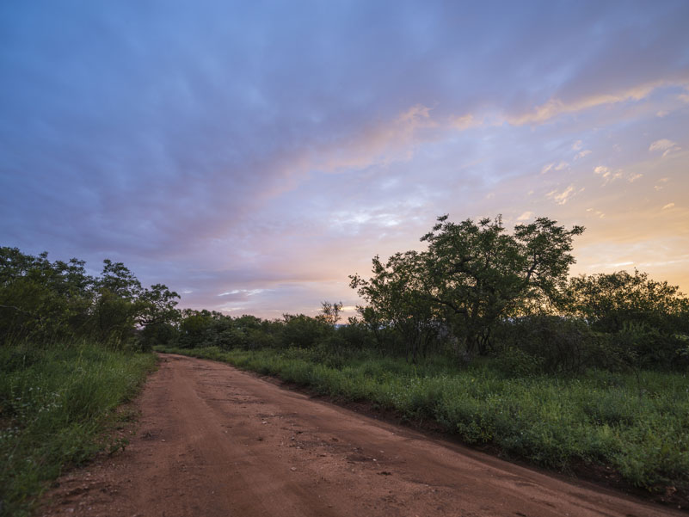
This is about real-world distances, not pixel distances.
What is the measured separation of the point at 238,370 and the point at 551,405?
16443 millimetres

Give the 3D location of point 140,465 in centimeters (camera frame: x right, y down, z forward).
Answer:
(-271, 278, 431)

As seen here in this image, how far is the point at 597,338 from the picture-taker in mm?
10972

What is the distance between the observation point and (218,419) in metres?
6.90

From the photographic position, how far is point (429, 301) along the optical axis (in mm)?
15129

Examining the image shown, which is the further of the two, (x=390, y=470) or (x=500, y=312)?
(x=500, y=312)

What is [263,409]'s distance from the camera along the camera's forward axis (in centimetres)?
807

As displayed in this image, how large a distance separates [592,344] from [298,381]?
10989 millimetres

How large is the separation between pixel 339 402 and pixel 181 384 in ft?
20.7

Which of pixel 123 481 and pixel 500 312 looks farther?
pixel 500 312

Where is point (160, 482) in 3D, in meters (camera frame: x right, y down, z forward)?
(-2.19, 2.69, 3.85)

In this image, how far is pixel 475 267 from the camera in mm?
14488

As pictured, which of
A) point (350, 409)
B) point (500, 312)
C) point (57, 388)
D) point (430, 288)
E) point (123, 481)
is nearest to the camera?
point (123, 481)

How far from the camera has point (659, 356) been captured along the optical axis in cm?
1235

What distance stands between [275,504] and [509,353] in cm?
997

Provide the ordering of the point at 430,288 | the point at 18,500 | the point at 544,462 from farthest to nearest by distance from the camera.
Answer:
the point at 430,288
the point at 544,462
the point at 18,500

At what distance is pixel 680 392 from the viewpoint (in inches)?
305

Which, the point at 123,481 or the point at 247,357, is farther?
the point at 247,357

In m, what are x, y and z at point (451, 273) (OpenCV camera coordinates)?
(5.22, 0.75, 14.85)

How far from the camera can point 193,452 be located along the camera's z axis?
191 inches

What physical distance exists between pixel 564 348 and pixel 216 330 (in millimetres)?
40941

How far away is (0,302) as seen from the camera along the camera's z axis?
930 cm

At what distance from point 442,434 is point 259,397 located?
569 cm
